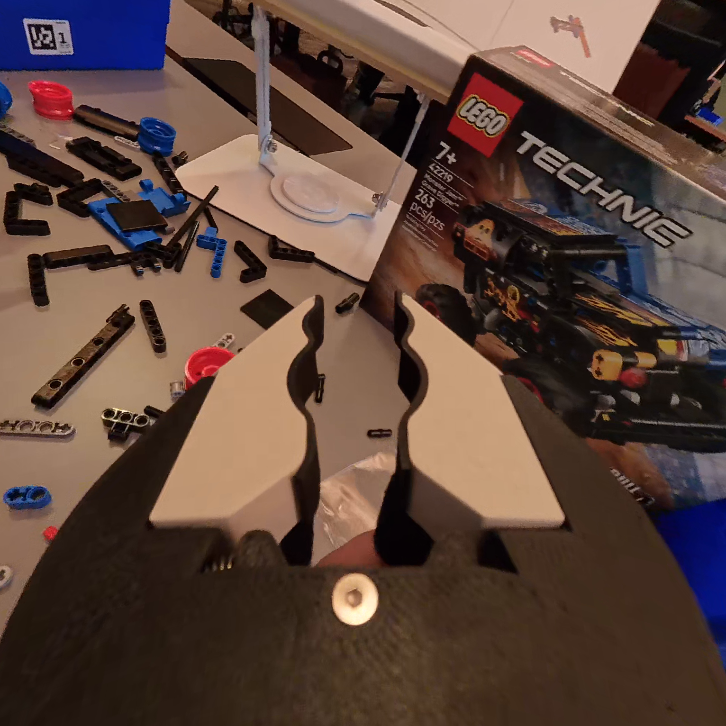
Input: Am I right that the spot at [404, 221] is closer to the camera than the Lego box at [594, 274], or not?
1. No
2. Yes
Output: 1
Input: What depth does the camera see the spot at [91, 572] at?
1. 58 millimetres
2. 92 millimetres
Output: 1
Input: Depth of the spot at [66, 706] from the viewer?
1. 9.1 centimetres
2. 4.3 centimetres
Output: 2
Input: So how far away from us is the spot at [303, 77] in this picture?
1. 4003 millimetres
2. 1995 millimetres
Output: 2
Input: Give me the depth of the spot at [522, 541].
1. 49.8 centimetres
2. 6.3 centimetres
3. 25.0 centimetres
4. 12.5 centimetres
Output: 2
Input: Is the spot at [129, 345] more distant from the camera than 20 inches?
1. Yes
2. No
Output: 2
